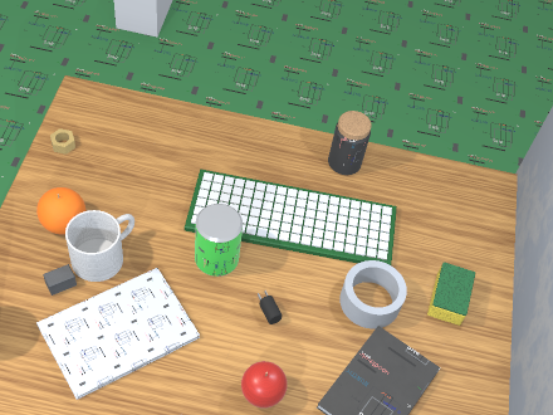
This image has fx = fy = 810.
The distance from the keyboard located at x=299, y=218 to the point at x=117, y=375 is 0.41m.
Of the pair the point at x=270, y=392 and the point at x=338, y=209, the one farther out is the point at x=338, y=209.
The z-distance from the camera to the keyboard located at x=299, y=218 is 1.41m.
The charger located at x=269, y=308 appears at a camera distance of 1.29m.
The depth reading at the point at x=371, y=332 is 1.31m.
